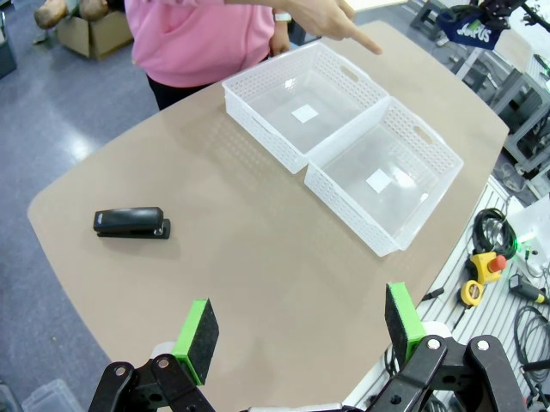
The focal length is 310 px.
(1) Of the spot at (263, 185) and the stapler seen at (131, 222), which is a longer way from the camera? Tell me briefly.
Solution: The spot at (263, 185) is the farther one.
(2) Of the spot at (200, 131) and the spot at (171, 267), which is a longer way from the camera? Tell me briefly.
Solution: The spot at (200, 131) is the farther one.
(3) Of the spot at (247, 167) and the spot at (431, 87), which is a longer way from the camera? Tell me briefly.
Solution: The spot at (431, 87) is the farther one.
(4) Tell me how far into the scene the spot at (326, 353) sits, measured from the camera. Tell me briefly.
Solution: Looks like 0.435 metres.
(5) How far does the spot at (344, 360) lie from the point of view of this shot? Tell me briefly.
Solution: Close to 0.433 metres.
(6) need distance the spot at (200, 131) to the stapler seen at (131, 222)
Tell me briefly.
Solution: Estimated: 0.233 metres.
